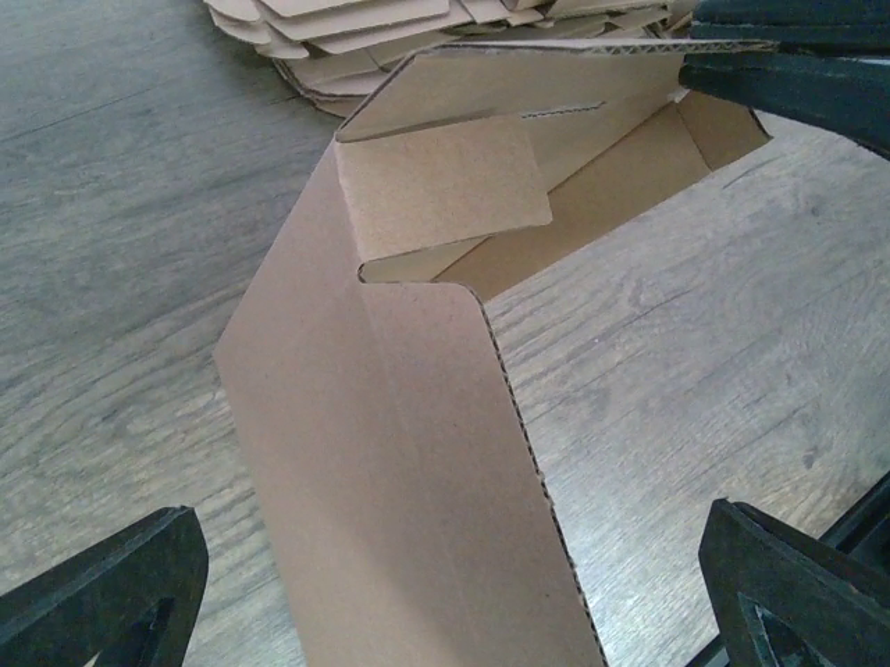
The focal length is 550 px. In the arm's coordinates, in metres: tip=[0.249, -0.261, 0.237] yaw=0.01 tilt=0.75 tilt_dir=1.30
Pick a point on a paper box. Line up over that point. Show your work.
Paper box: at (431, 152)
Going straight down, the gripper lands at: (354, 510)
Gap right in the image ≈ -0.004 m
Gap up in the image ≈ 0.075 m
Image right, in the arm's axes = (cos(yaw), sin(yaw)) = (cos(0.01), sin(0.01)) = (1.000, 0.010)
Image up, in the arm's axes = (-sin(yaw), cos(yaw)) = (-0.010, 1.000)
Move = gap right × image right + gap up × image up = -0.004 × (1.000, 0.010) + 0.075 × (-0.010, 1.000) = (-0.005, 0.075) m
New position = tip + move = (0.249, -0.261) + (-0.005, 0.075) = (0.244, -0.186) m
Length of the move = √((-0.005)² + 0.075²) = 0.075 m
Lined up before the move (within 0.02 m)? 0.075 ≥ 0.02, so no
